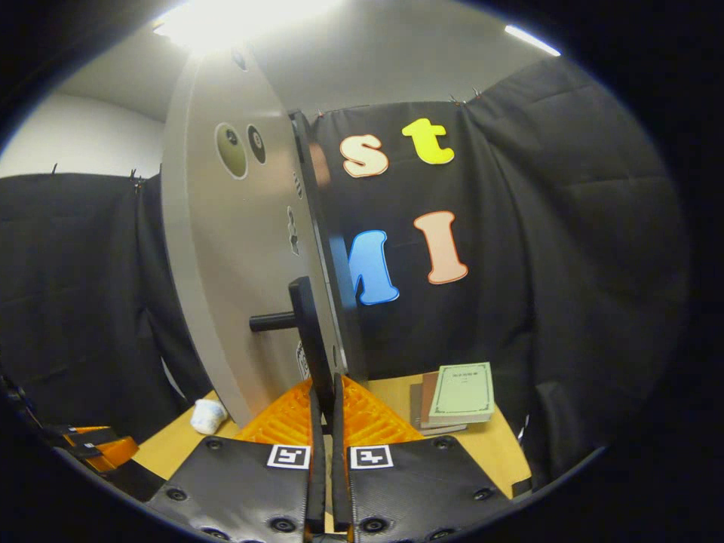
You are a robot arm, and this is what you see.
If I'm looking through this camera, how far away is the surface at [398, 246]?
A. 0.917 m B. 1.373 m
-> A
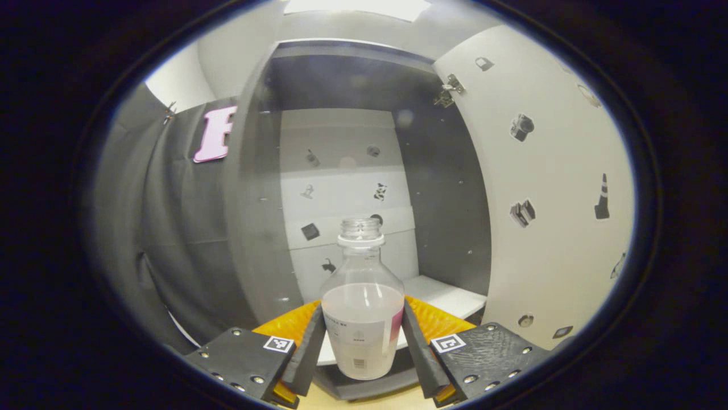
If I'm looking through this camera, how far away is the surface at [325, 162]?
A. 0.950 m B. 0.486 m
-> B
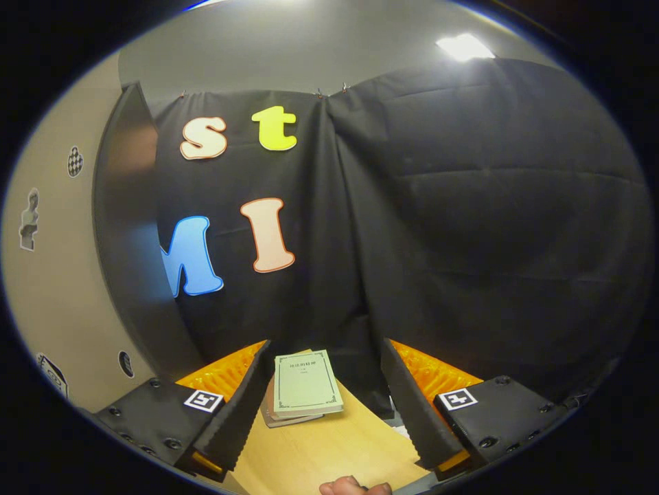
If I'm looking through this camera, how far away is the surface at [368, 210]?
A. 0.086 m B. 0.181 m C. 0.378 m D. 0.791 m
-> D
